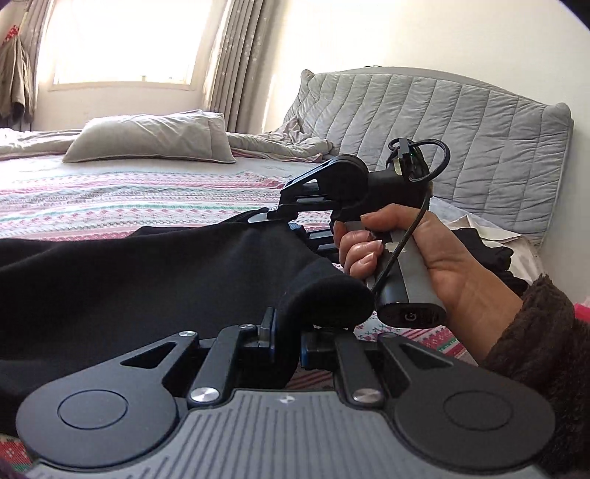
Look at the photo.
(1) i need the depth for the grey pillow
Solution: Roughly 791 mm from the viewpoint.
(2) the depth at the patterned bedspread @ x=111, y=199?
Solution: That's 428 mm.
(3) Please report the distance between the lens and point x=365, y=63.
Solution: Somewhere near 1285 mm.
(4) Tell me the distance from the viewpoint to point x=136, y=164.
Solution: Approximately 722 mm.
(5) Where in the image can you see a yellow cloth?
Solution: I can't tell, because I don't see any yellow cloth.
